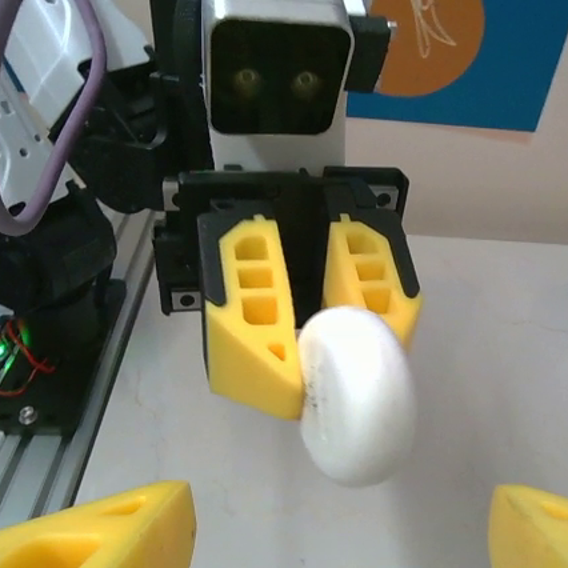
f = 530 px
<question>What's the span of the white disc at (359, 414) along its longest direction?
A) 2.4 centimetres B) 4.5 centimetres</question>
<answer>B</answer>
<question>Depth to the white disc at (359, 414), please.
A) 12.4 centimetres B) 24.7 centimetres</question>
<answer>A</answer>
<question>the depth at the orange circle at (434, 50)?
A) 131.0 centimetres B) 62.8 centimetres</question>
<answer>B</answer>
